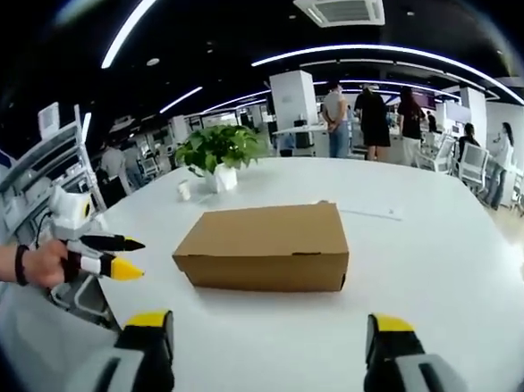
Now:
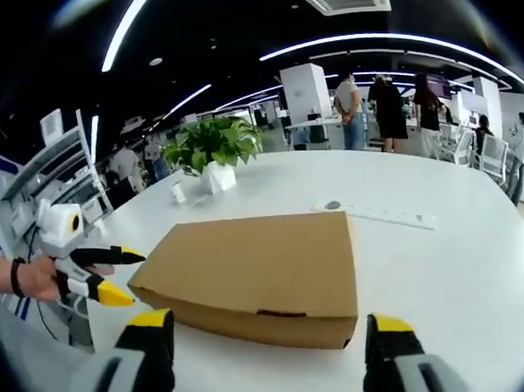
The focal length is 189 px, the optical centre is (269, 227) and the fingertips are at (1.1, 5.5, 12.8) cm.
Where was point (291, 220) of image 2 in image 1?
[294, 208]
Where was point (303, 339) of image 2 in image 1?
[305, 281]
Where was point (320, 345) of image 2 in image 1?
[320, 285]
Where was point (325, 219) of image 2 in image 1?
[320, 207]
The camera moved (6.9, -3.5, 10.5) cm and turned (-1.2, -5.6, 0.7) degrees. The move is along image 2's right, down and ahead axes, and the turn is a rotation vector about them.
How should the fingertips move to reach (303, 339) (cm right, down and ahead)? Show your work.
In image 1: (305, 281)
Lens distortion: too large to triangulate
Depth by eye ≈ 16.5 cm
Right of the camera ≈ 3.5 cm
Down from the camera ≈ 11.5 cm
Offset = (right, down, depth) - fingertips = (3.5, 11.5, 16.5) - (1.1, 5.5, 12.8) = (2.4, 6.0, 3.7) cm
Between the fingers? no
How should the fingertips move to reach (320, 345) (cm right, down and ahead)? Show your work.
In image 1: (320, 285)
Lens distortion: too large to triangulate
Depth by eye ≈ 16.8 cm
Right of the camera ≈ 5.5 cm
Down from the camera ≈ 12.7 cm
Offset = (right, down, depth) - fingertips = (5.5, 12.7, 16.8) - (1.1, 5.5, 12.8) = (4.4, 7.2, 4.0) cm
Between the fingers? no
